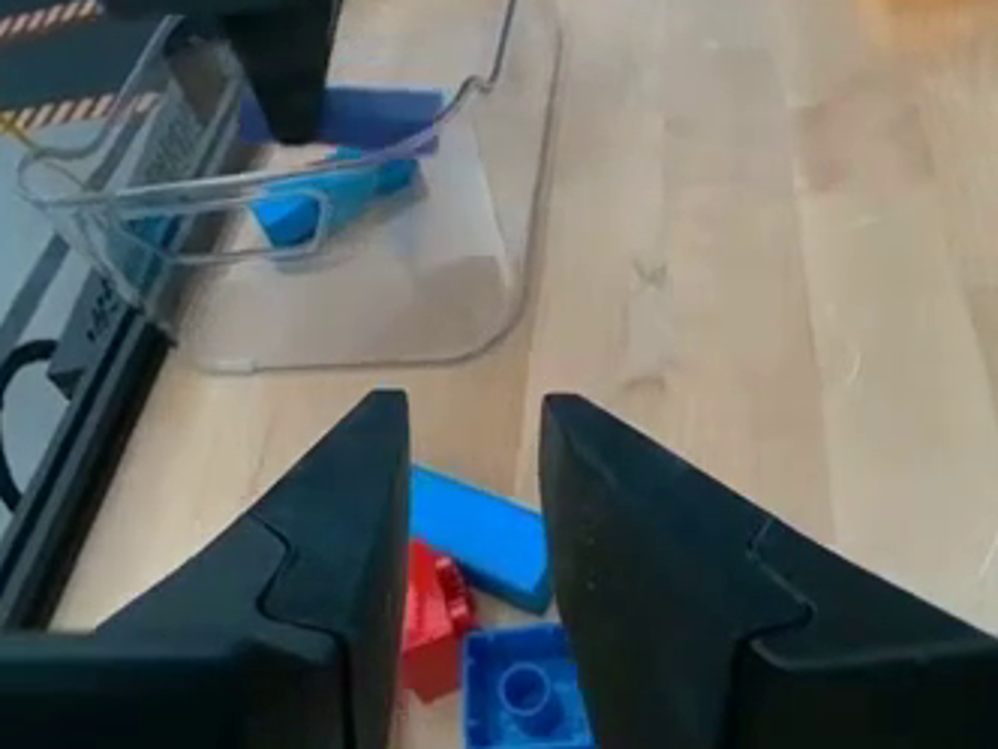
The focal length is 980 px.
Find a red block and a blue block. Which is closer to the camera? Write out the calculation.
Red block: at (434, 582), depth ≈ 27.2 cm
Blue block: at (527, 732), depth ≈ 24.5 cm
Compare the depths: 24.5 < 27.2
Closer to the camera: blue block
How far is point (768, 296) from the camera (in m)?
0.33
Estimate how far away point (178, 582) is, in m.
0.07
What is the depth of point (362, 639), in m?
0.06
